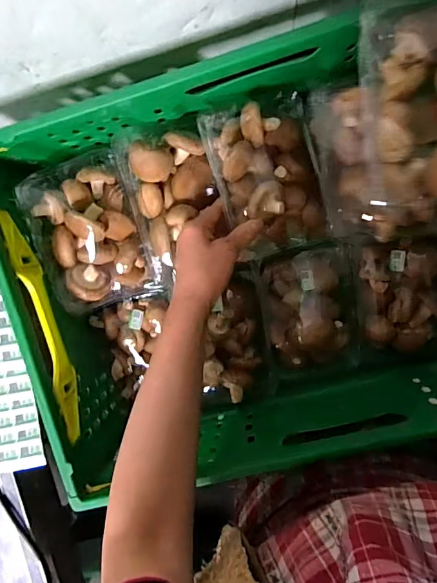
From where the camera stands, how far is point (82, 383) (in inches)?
20.62

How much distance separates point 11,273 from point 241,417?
31.7 cm

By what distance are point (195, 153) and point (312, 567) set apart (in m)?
0.40

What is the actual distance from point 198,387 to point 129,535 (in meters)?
0.13

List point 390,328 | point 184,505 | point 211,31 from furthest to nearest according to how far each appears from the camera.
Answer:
point 390,328 > point 211,31 > point 184,505

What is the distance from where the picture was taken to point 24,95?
43.6 centimetres

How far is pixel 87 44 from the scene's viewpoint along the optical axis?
1.264 ft

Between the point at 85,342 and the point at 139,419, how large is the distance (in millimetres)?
213

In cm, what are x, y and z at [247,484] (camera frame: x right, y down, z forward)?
(4.4, 29.3, 63.8)

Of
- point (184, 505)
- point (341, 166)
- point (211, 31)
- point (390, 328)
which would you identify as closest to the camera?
point (184, 505)

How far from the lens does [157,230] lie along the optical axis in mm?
476

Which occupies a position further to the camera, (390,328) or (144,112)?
(390,328)

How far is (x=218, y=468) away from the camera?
0.44m

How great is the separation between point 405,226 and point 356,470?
273mm

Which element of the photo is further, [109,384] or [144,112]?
[109,384]

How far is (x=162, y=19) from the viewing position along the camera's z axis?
373 millimetres

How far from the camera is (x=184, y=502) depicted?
356mm

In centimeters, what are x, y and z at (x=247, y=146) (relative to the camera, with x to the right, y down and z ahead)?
(3.0, -15.0, 43.7)

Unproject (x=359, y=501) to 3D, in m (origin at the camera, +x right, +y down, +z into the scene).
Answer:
(0.094, 0.140, 0.280)

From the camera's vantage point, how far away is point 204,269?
40.0 cm

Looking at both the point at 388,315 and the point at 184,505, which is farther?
the point at 388,315

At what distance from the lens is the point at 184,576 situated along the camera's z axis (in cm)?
31.8

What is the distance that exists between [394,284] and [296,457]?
254 mm
